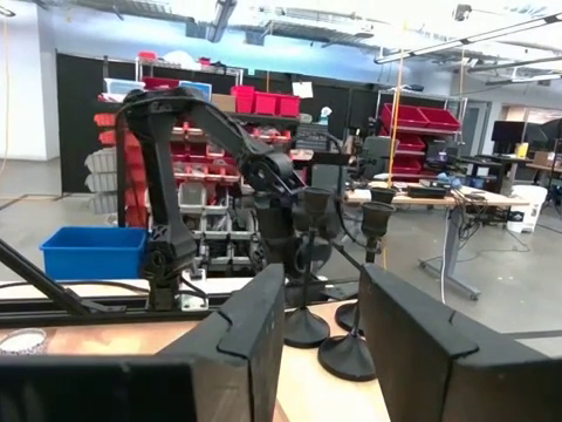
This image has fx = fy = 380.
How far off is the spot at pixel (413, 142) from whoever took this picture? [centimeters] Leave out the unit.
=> 540.5
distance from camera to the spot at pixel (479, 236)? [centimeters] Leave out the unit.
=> 453.0
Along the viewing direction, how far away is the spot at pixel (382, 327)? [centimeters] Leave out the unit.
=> 8.5
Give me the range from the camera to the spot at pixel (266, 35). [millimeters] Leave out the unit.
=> 5541
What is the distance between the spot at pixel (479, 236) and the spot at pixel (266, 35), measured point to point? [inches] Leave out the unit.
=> 157.8
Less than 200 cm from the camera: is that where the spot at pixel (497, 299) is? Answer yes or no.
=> no
